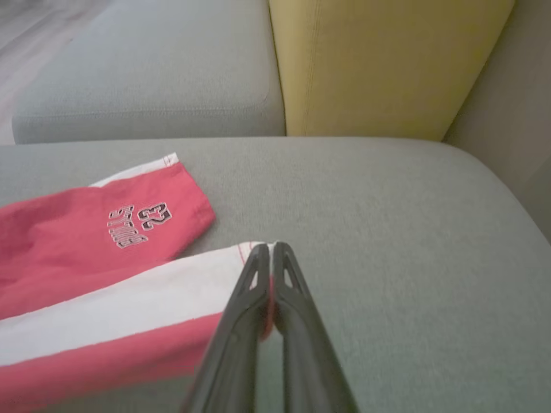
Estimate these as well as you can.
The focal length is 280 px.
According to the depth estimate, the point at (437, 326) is 23.9 cm from the camera.
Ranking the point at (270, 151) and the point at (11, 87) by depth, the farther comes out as the point at (11, 87).
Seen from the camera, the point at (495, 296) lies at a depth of 26.1 cm.
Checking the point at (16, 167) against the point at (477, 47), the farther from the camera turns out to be the point at (477, 47).
